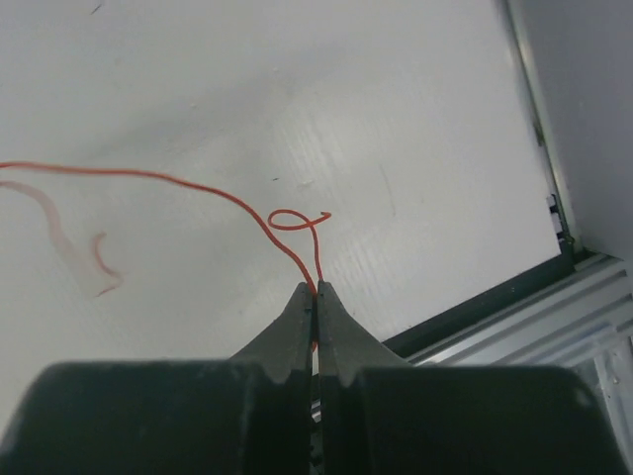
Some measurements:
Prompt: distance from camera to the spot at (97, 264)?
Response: 31.8 cm.

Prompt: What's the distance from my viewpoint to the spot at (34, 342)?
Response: 32.5 cm.

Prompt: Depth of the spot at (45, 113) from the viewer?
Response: 29.0 cm.

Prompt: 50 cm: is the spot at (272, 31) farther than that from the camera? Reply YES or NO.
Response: NO.

